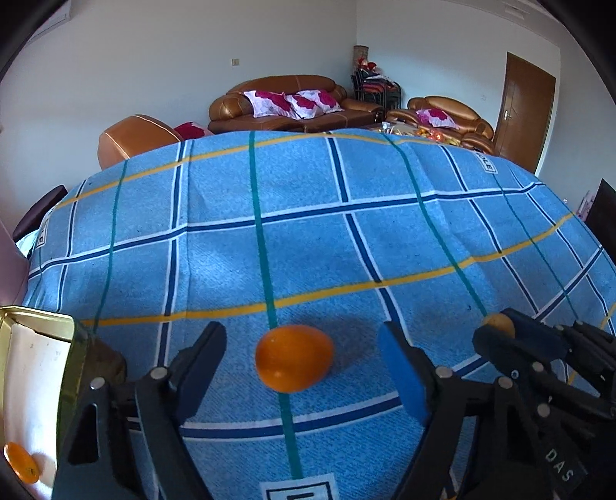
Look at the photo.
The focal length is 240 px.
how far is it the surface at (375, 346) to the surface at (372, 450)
6.3 cm

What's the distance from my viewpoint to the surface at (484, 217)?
19.8 cm

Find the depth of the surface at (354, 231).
19.1 cm

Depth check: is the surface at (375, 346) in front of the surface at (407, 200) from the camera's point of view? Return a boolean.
true

